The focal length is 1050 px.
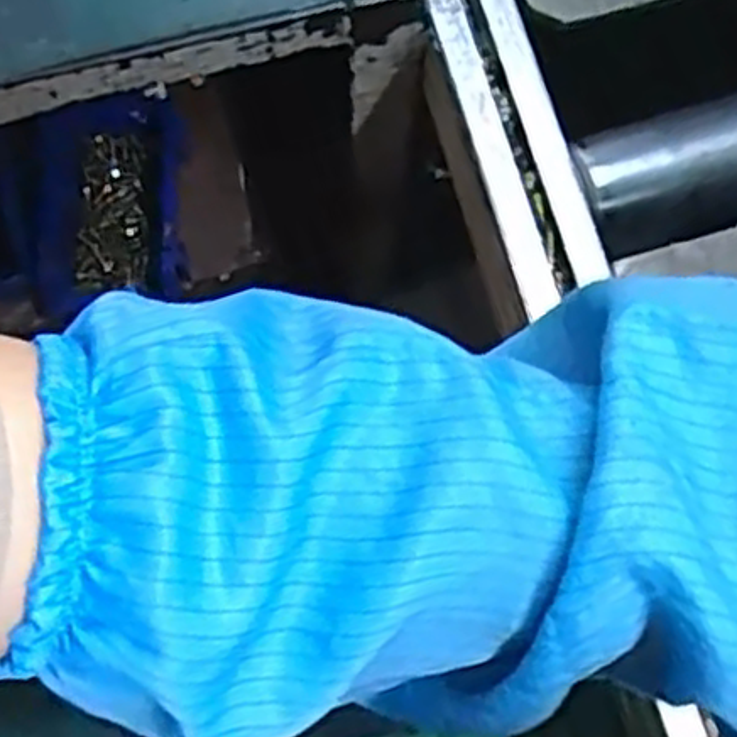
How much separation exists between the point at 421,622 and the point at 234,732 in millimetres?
51

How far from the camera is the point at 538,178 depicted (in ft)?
1.532

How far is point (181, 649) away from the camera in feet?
0.796

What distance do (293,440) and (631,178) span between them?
289 mm

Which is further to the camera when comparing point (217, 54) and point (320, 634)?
point (217, 54)

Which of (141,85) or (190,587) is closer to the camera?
(190,587)

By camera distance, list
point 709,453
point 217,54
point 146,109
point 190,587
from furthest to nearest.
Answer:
point 146,109 > point 217,54 > point 709,453 > point 190,587

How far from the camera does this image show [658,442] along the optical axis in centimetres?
26.4

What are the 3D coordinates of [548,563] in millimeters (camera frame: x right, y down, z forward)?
(44, 46, 268)

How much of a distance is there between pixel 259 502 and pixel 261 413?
0.067ft

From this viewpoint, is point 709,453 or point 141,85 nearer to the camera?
point 709,453

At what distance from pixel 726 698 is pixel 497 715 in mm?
59

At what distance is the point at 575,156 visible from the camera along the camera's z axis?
480 millimetres

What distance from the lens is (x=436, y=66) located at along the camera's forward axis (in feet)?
1.590

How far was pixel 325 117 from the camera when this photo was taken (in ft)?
2.802

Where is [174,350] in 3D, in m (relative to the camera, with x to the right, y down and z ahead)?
(-0.046, -0.005, 0.256)

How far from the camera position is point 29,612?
0.780 ft

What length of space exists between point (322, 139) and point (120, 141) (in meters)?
0.166

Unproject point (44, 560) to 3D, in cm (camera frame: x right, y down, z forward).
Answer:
(-6.9, 4.0, 23.4)

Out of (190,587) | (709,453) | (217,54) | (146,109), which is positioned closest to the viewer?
(190,587)

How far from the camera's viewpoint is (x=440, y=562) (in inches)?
10.37

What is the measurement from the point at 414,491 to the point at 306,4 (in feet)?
0.874

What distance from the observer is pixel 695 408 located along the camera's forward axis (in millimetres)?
281
